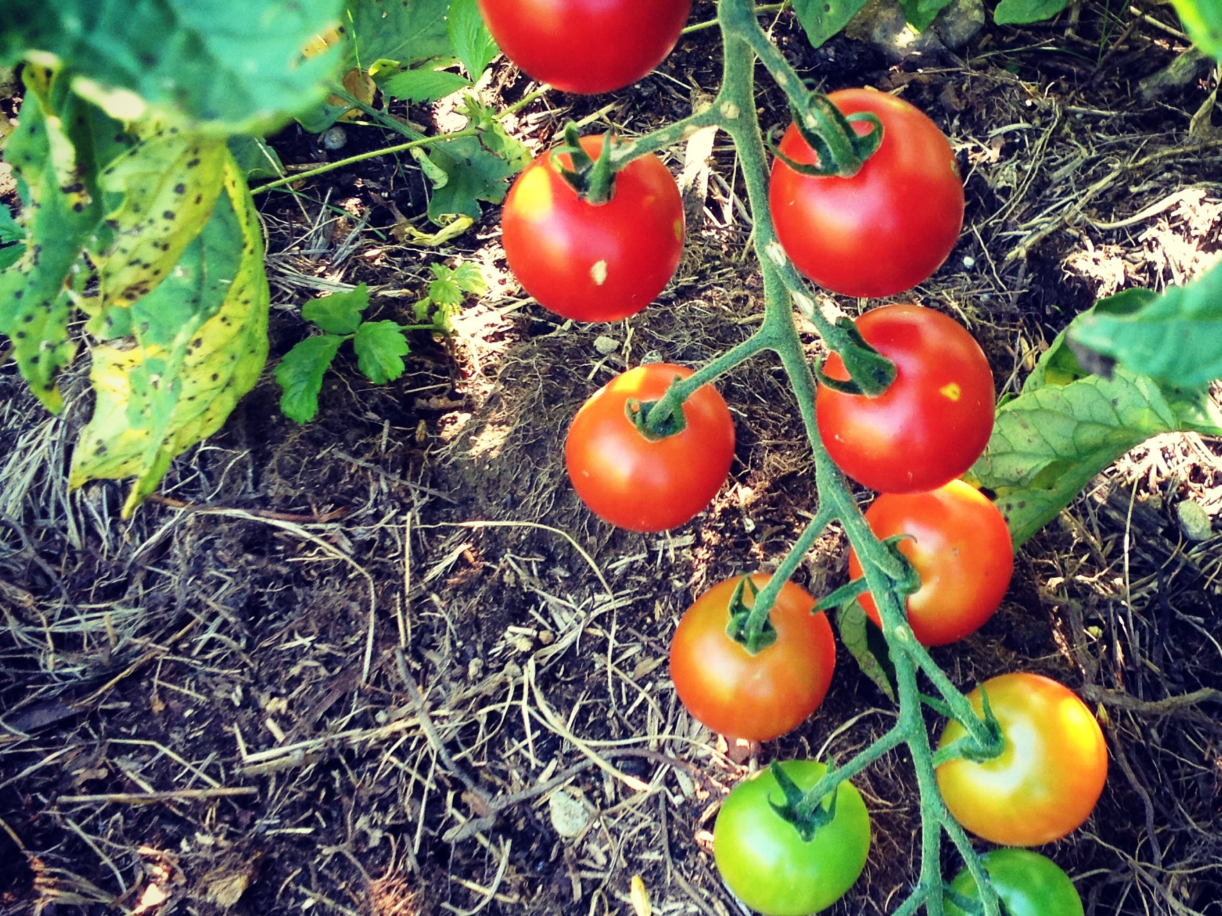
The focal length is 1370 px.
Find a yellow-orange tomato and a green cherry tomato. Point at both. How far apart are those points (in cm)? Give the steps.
Yellow-orange tomato: pixel (1028, 764), depth ≈ 21.8 cm
Green cherry tomato: pixel (784, 846), depth ≈ 21.5 cm
Difference across the image ≈ 4.1 cm
Depth difference = 21.8 − 21.5 = 0.3 cm
Total distance = √(difference across the image² + depth difference²) = √(4.1² + 0.3²) = 4.1 cm
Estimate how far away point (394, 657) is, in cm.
25.8
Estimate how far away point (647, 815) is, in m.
0.252
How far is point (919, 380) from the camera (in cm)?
20.0
